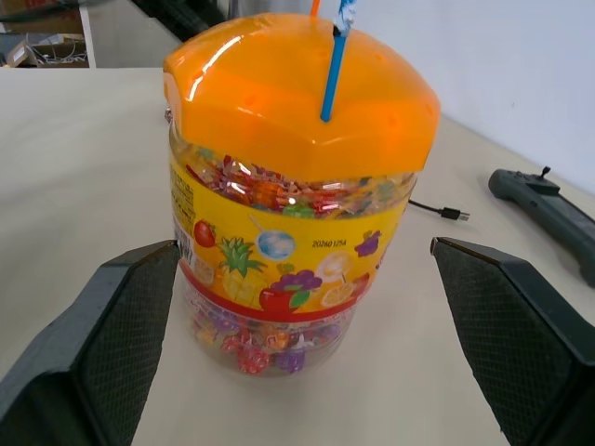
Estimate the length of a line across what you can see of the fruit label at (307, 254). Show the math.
Physical size ≈ 10.7 cm
Edge pixels: (176, 230), (378, 267)
Apparent size = √((378 − 176)² + (267 − 230)²) = 205 px
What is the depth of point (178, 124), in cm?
14.6
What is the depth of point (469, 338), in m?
0.084
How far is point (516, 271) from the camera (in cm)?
7.3
